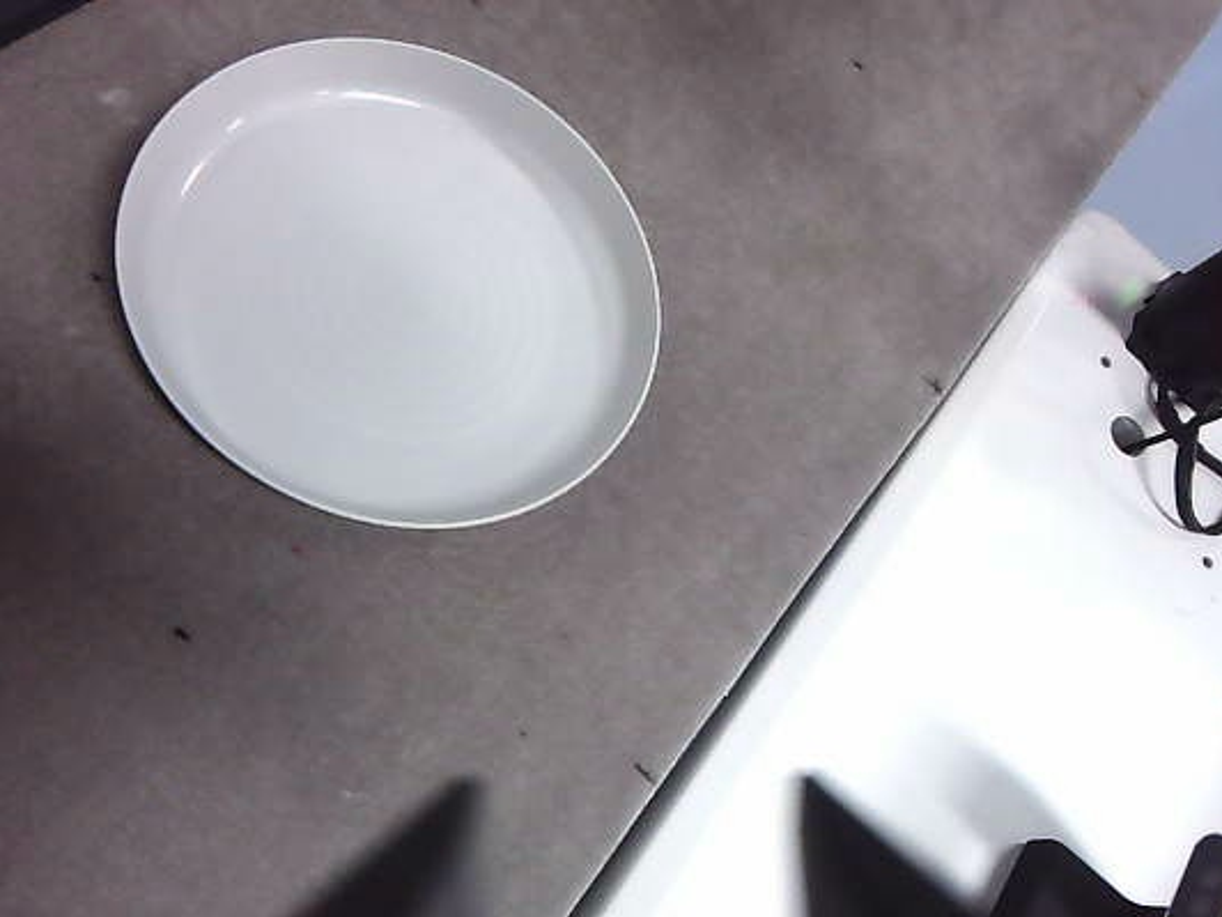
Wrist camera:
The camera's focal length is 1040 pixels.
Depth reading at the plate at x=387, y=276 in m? 0.378
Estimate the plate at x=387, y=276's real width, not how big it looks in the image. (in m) 0.187
